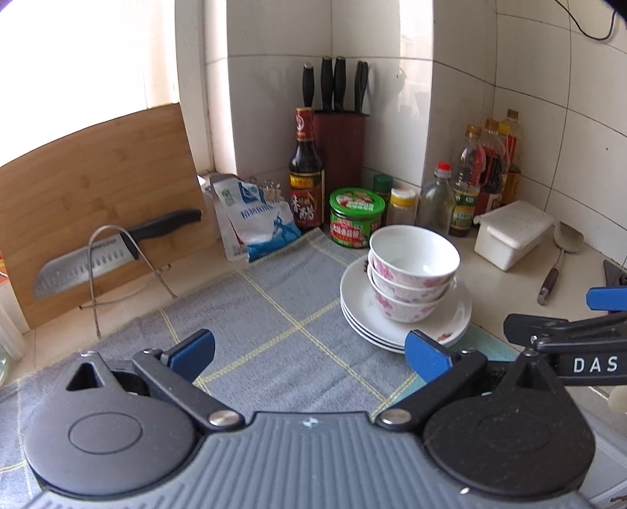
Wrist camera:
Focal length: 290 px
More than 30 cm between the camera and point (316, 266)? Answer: yes
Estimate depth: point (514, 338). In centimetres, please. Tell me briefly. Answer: Its depth is about 13.8 cm.
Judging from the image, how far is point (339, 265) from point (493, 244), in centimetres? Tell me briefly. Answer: That's roughly 30.4 cm.
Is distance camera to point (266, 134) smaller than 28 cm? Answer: no
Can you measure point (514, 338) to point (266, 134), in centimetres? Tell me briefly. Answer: That's roughly 55.7 cm.
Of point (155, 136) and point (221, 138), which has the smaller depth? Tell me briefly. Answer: Point (155, 136) is nearer.
